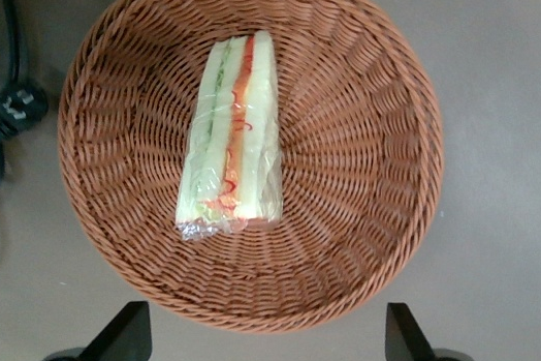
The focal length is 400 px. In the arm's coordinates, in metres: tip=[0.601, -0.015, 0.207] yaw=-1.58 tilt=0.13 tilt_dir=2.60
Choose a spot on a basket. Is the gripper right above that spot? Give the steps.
Basket: pixel (380, 132)
Where the gripper would land: (300, 179)
Error right in the picture ≈ 0.066 m
Error up in the picture ≈ 0.041 m
Picture right, in the arm's axes = (cos(yaw), sin(yaw)) = (cos(-1.58), sin(-1.58)) = (-0.009, -1.000)
Picture up, in the arm's axes = (-sin(yaw), cos(yaw)) = (1.000, -0.009)
Move = error right × picture right + error up × picture up = 0.066 × (-0.009, -1.000) + 0.041 × (1.000, -0.009) = (0.040, -0.066) m
Goal = tip + move = (0.601, -0.015) + (0.040, -0.066) = (0.641, -0.081) m
Length of the move = √(0.040² + (-0.066)²) = 0.077 m
Lined up (within 0.02 m)? 0.077 ≥ 0.02, so no
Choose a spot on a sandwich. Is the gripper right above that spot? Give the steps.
Sandwich: pixel (230, 139)
Where the gripper would land: (300, 179)
Error right in the picture ≈ -0.038 m
Error up in the picture ≈ 0.051 m
Picture right, in the arm's axes = (cos(yaw), sin(yaw)) = (cos(-1.58), sin(-1.58)) = (-0.009, -1.000)
Picture up, in the arm's axes = (-sin(yaw), cos(yaw)) = (1.000, -0.009)
Move = error right × picture right + error up × picture up = -0.038 × (-0.009, -1.000) + 0.051 × (1.000, -0.009) = (0.051, 0.038) m
Goal = tip + move = (0.601, -0.015) + (0.051, 0.038) = (0.652, 0.023) m
Length of the move = √(0.051² + 0.038²) = 0.064 m
Lined up (within 0.02 m)? 0.064 ≥ 0.02, so no
